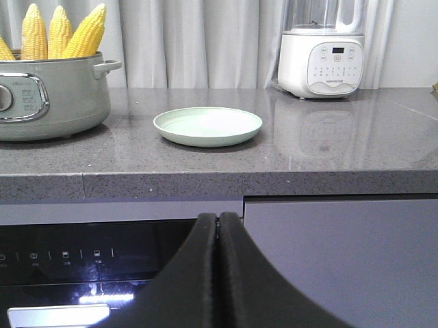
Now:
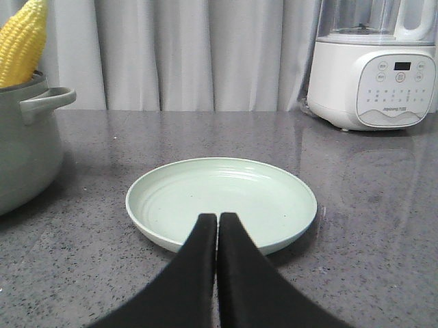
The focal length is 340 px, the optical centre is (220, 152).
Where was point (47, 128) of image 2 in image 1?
[105, 83]
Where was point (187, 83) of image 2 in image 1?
[188, 67]
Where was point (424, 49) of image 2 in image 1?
[355, 38]
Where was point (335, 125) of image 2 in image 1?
[295, 95]
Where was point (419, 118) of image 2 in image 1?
[353, 88]
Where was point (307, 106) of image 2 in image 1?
[278, 83]
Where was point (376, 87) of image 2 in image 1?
[320, 65]
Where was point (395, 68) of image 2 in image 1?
[333, 52]
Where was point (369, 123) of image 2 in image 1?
[316, 91]
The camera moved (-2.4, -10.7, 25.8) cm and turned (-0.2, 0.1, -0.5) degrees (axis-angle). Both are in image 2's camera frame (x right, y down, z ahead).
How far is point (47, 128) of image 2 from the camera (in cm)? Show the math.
In image 1: (105, 83)
Lens distortion: small
Without the rotation = (105, 83) rotated by (0.2, -0.1, 0.5) degrees = (105, 81)
Parallax in x = 105 - 47 = 58 px
Pixels from centre = 105 - 220 = -115 px
Depth = (focal length * move right - pixels from centre * move ahead) / parallax = (340 * (-2.4) - (-115) * 25.8) / 58 = (-816 - (-2967)) / 58 = 2151 / 58 = 37.1 cm
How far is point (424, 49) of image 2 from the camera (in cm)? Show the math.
In image 1: (355, 38)
Lens distortion: small
Without the rotation = (355, 38) rotated by (0.2, -0.1, 0.5) degrees = (355, 38)
Parallax in x = 355 - 424 = -69 px
Pixels from centre = 355 - 220 = 135 px
Depth = (focal length * move right - pixels from centre * move ahead) / parallax = (340 * (-2.4) - 135 * 25.8) / (-69) = (-816 - 3483) / (-69) = -4299 / (-69) = 62.3 cm
